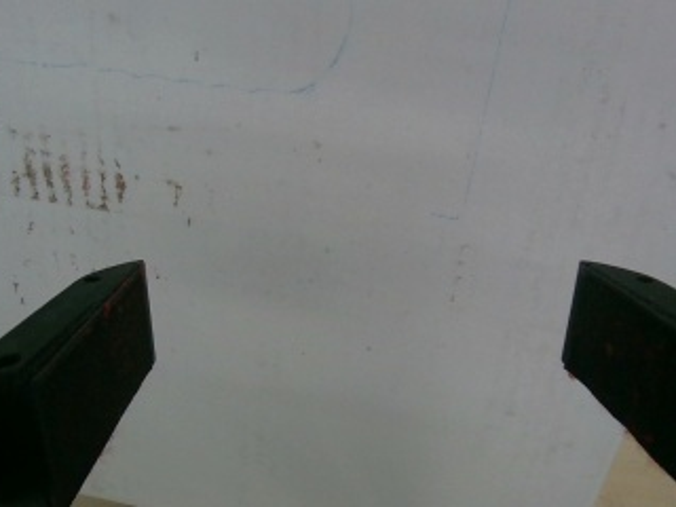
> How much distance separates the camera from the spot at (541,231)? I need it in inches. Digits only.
9.6
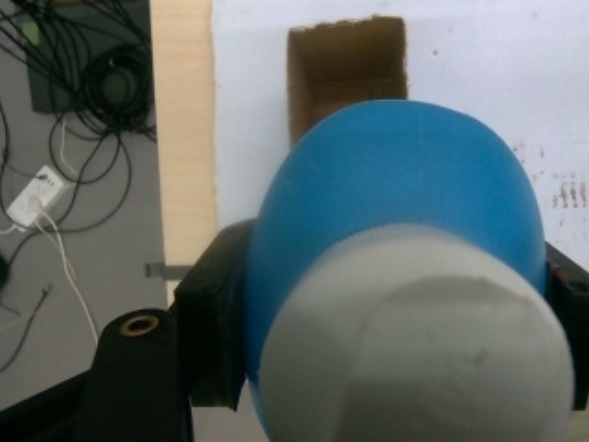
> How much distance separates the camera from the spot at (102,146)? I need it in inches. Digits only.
57.3
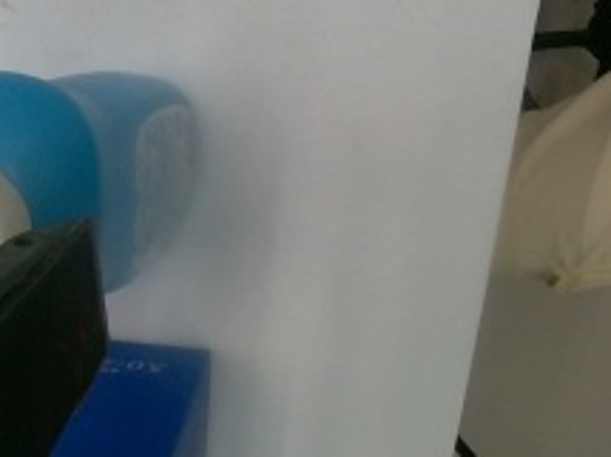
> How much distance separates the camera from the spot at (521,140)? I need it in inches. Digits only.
17.5
